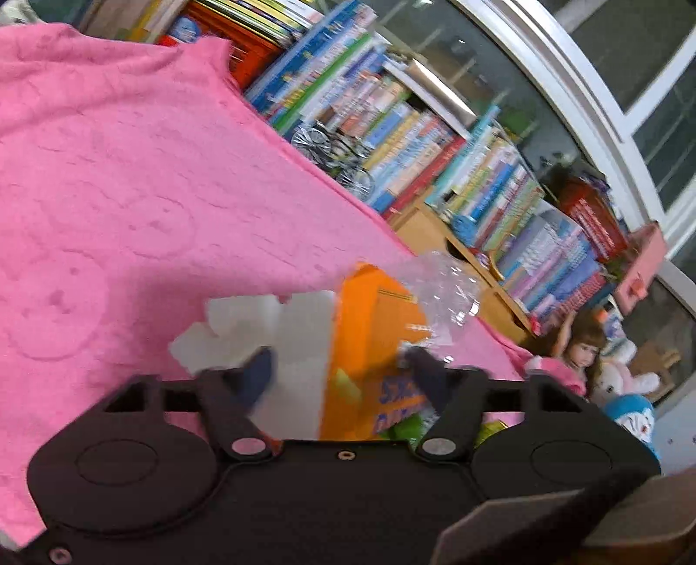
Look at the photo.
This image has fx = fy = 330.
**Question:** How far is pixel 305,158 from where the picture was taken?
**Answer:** From the lens, pixel 305,158 is about 0.497 m away.

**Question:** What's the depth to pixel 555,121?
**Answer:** From where the picture was taken, pixel 555,121 is about 0.665 m away.

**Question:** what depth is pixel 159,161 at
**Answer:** The camera is separated from pixel 159,161 by 0.250 m.

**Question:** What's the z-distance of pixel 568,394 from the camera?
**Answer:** From the lens, pixel 568,394 is about 0.072 m away.

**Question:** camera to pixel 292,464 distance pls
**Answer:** Pixel 292,464 lies at roughly 0.054 m from the camera.

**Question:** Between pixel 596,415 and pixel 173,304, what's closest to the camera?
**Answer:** Between pixel 596,415 and pixel 173,304, the lens is nearest to pixel 596,415.

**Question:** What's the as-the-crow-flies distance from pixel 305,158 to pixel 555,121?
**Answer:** Pixel 305,158 and pixel 555,121 sit about 0.684 m from each other.

